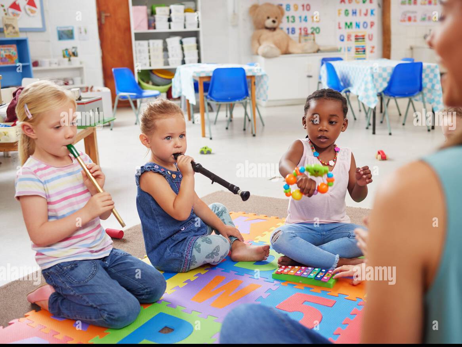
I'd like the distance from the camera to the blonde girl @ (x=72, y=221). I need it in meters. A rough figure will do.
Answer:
2.3 m or so.
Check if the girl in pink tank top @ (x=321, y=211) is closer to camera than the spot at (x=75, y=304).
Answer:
no
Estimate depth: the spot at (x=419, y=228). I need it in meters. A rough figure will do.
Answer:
1.4 m or so.
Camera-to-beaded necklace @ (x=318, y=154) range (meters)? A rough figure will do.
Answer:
It's about 2.7 m away.
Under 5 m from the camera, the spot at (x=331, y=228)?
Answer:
yes
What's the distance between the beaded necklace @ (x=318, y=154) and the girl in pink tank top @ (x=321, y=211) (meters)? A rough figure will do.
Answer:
Roughly 0.2 m in a straight line.
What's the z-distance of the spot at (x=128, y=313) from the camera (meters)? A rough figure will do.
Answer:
Depth: 2.3 m.
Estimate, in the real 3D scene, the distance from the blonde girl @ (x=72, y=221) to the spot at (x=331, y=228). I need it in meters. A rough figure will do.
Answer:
Approximately 0.9 m.
